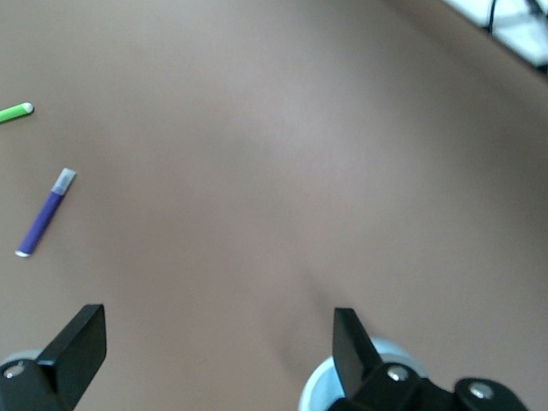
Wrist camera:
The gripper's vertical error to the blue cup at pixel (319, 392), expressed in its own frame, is 10.8 cm down.
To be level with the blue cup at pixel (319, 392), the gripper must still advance 9.9 cm.
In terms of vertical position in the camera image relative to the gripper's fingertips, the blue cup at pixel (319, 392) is further down.
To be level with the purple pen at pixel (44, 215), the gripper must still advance 35.4 cm.
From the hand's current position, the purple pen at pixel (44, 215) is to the left.
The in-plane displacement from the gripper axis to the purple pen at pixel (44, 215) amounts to 26.0 cm to the left and 3.5 cm down.
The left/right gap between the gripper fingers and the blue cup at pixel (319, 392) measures 6.2 cm to the right.
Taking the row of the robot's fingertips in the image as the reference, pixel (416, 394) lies below it.
